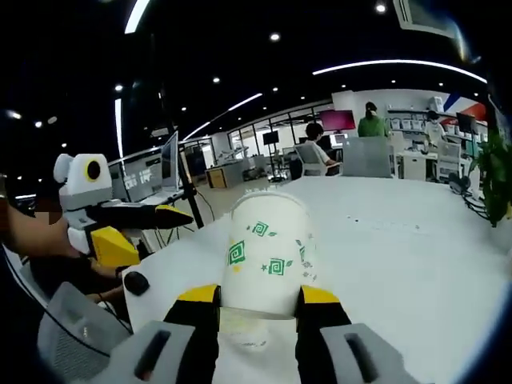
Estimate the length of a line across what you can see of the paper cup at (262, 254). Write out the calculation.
Real size: about 5.2 cm
Opposite edges: (228, 250), (305, 259)
Apparent size = sqrt((305 - 228)^2 + (259 - 250)^2) = 78 px
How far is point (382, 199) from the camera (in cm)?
53.3
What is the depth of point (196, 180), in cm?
570.0
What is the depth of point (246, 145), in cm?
543.6
